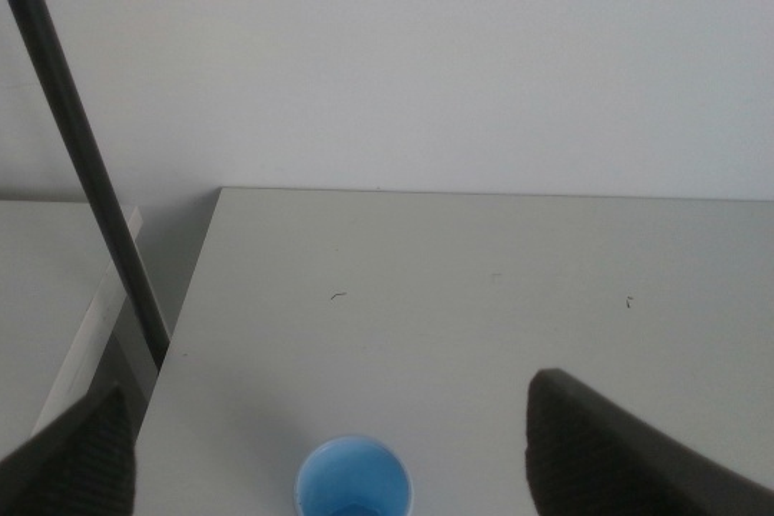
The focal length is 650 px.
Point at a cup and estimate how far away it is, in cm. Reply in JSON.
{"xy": [351, 479], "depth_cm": 42.6}
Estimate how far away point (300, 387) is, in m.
0.533
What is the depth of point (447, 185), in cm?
68.7
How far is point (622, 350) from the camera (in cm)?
53.4
